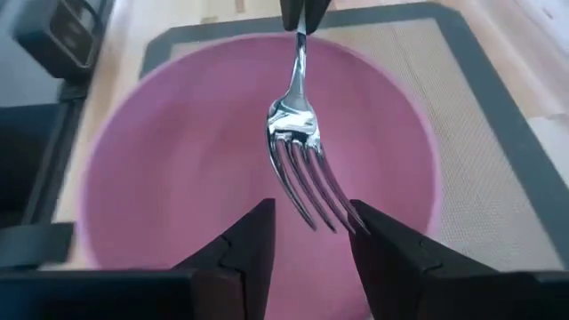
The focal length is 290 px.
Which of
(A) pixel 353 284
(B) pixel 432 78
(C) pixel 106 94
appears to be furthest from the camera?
(C) pixel 106 94

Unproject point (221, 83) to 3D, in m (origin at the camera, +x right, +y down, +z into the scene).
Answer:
(-0.036, -0.046, 0.169)

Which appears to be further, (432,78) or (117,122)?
(432,78)

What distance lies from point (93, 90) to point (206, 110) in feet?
0.442

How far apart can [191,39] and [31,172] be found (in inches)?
6.37

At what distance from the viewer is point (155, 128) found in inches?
6.15

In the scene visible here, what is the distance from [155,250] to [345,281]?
0.095 meters

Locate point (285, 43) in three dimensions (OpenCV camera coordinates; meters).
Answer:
(0.001, -0.064, 0.157)

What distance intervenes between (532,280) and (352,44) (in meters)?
0.226

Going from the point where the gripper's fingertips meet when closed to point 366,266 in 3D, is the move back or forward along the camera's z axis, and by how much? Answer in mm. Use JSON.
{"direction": "back", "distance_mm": 22}

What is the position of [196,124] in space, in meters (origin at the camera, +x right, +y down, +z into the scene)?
(-0.052, -0.023, 0.174)

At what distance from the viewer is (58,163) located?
0.683ft

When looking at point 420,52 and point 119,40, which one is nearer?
point 420,52

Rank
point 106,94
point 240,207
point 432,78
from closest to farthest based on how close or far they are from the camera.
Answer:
point 240,207, point 432,78, point 106,94

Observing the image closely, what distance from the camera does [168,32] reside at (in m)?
0.267

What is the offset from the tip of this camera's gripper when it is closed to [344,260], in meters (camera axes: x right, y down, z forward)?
(0.019, 0.030, 0.032)

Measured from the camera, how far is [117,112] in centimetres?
13.7

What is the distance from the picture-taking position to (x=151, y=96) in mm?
150

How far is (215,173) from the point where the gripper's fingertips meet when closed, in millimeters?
83

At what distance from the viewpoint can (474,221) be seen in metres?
0.145

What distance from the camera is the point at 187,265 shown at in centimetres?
6.2

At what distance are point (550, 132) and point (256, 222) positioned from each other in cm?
19.1

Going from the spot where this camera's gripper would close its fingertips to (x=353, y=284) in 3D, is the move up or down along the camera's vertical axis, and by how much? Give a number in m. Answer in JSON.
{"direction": "down", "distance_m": 0.039}

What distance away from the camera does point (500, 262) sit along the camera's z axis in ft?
0.440

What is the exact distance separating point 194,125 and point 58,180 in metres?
0.113

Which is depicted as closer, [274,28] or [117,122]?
[117,122]

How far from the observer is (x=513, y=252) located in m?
0.136
